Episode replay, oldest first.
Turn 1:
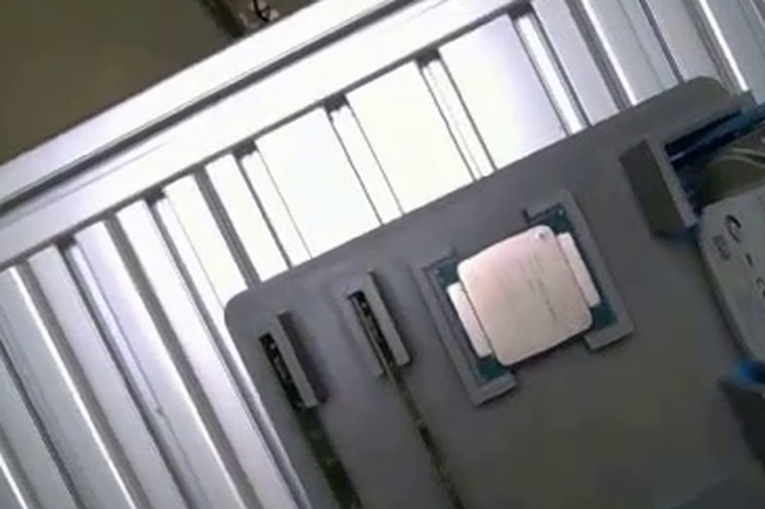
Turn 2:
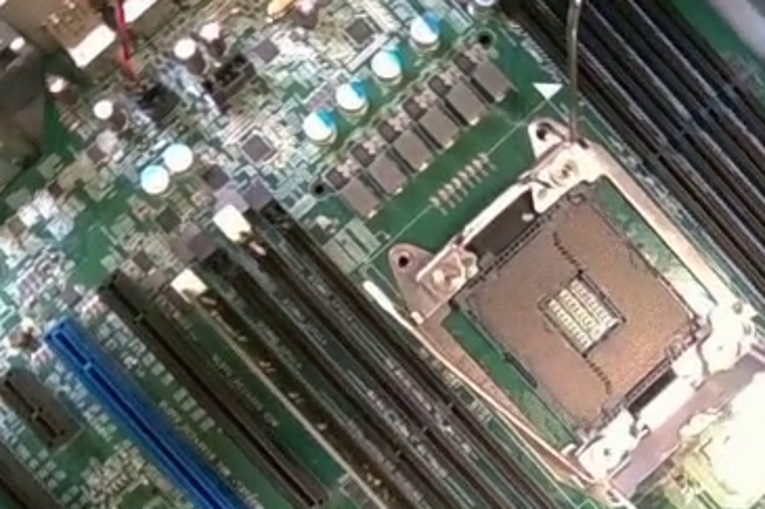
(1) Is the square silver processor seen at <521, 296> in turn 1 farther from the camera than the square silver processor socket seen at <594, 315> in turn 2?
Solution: Yes
